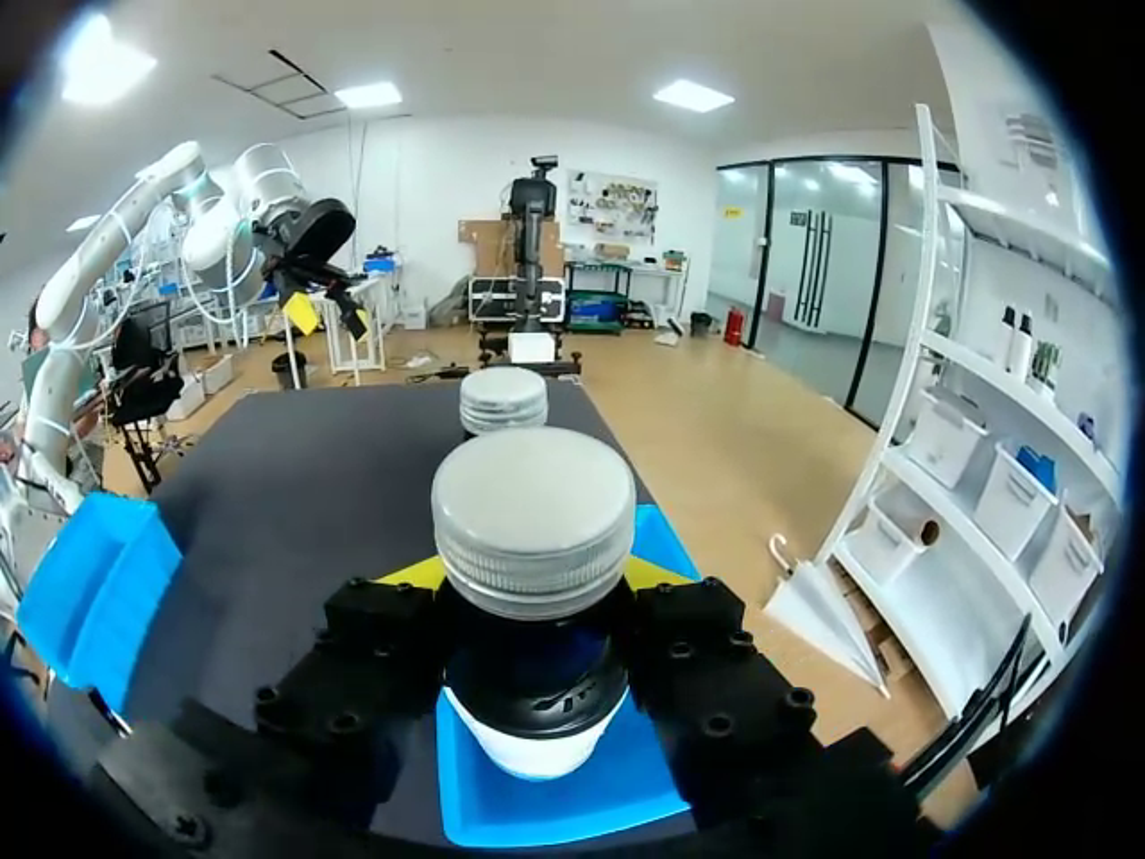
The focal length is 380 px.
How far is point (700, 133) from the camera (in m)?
3.301
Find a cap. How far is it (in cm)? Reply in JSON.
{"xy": [534, 505], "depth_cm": 7.3}
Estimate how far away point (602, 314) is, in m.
4.001
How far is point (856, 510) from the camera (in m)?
1.007
